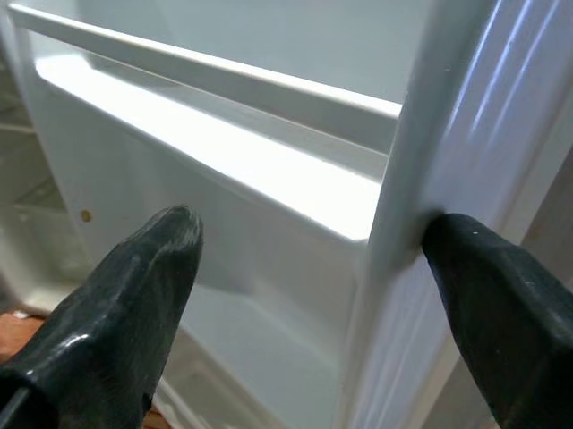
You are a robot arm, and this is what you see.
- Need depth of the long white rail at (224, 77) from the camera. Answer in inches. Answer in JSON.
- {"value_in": 5.5}
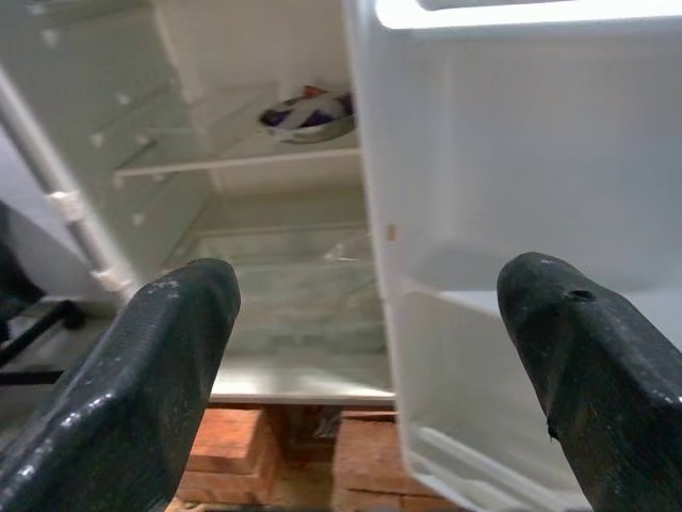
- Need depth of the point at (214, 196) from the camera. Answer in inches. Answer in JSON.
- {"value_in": 36.0}
